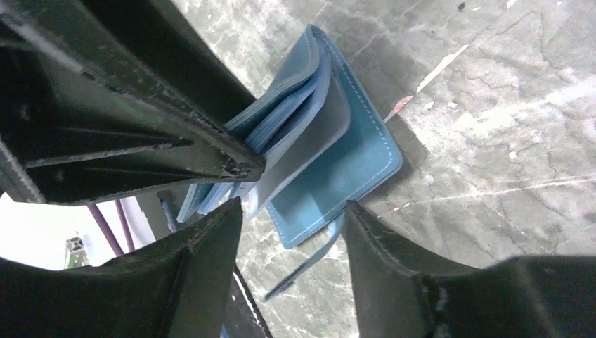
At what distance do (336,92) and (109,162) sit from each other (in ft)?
0.316

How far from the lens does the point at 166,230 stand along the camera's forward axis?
1.060ft

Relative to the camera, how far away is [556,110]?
101 millimetres

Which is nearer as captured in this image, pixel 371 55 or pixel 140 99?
pixel 140 99

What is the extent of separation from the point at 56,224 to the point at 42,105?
0.829m

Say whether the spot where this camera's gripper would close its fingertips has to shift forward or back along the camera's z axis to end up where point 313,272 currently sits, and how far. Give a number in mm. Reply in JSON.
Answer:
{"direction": "forward", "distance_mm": 42}

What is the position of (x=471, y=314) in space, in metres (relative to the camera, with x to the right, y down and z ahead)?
(0.024, 0.021, 0.043)

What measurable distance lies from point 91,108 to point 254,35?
0.121 m

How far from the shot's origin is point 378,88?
0.142m

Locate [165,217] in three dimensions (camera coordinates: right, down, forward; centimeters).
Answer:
(-14.4, 5.2, 31.8)

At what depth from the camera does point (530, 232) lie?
0.364 feet

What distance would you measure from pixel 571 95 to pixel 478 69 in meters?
0.030

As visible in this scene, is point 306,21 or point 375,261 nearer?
point 375,261

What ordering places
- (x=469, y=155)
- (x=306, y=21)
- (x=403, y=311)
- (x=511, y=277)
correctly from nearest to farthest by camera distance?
(x=511, y=277) < (x=403, y=311) < (x=469, y=155) < (x=306, y=21)

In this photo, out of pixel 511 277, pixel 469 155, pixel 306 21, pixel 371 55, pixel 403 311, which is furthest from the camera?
pixel 306 21

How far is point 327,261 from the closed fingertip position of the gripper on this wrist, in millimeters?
53

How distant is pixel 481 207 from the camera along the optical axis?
0.396 ft

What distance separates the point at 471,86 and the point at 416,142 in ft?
0.100

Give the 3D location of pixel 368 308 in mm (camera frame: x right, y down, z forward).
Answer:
(20, 43, 93)

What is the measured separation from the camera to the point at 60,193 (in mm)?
110

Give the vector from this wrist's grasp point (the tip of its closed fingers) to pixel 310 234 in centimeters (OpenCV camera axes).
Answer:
(1.0, 1.9, 2.6)

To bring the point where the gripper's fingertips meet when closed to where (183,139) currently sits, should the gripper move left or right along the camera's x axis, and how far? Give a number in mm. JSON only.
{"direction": "left", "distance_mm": 39}

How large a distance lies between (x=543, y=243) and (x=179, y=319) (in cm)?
12.3

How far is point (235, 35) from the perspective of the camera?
20.5 cm

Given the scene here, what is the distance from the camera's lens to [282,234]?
19.1 cm

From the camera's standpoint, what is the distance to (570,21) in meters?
0.095

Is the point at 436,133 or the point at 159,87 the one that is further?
the point at 436,133
